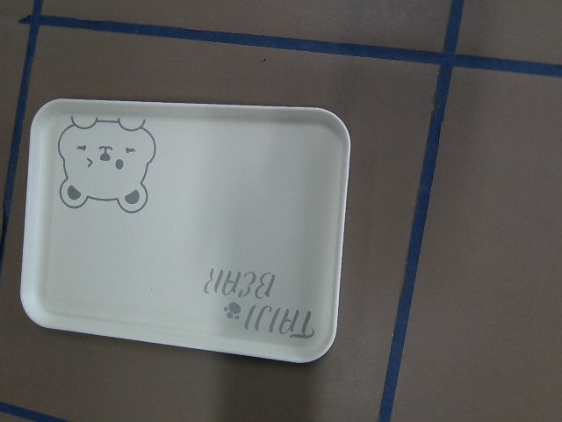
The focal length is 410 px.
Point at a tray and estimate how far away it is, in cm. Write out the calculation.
Position in the image: (184, 223)
Endpoints: (26, 216), (341, 237)
Span in pixels = √((341 − 26)² + (237 − 216)²) = 316 px
Actual span ≈ 30.7 cm
Depth = focal length × actual span / span in pixels = 410 × 30.7 / 316 = 39.8 cm
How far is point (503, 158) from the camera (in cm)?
33.8
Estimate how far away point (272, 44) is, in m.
0.37
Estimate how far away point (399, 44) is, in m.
0.35
